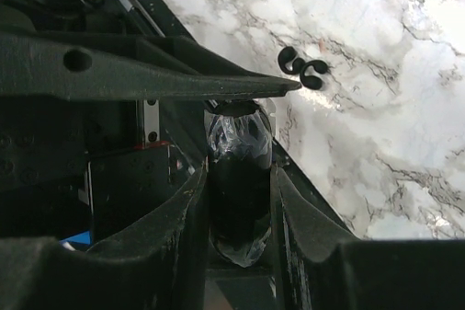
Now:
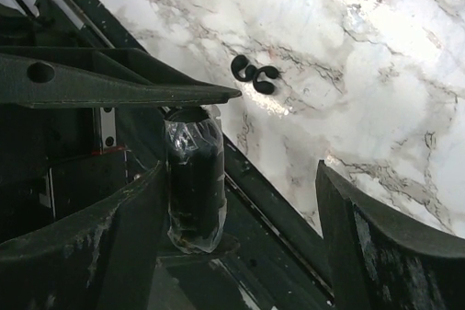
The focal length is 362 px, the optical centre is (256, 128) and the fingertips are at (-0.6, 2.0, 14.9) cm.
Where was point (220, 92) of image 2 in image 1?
[277, 84]
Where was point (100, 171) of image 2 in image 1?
[142, 167]
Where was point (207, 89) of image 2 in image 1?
[262, 81]
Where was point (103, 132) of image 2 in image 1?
[146, 125]
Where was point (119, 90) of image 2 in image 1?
[163, 81]
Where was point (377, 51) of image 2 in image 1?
[439, 50]
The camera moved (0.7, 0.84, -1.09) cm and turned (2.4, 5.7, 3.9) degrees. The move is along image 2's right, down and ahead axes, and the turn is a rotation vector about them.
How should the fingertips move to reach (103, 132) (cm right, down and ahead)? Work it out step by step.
Same point in image 1: (146, 125)
Lens distortion: small, but the shift is too small to rely on once the turn is undone
Depth by eye: about 20.1 cm
Right of the camera = (x - centre x) * depth / focal length = (103 - 256) * 20.1 / 362 = -8.5 cm
Down from the camera = (y - centre y) * depth / focal length = (132 - 128) * 20.1 / 362 = 0.2 cm
From the fingertips = (right, down, depth) - fingertips = (-8.5, 0.2, 20.1) - (-0.6, 2.0, 14.9) = (-7.9, -1.8, 5.2) cm
Between the fingers? no
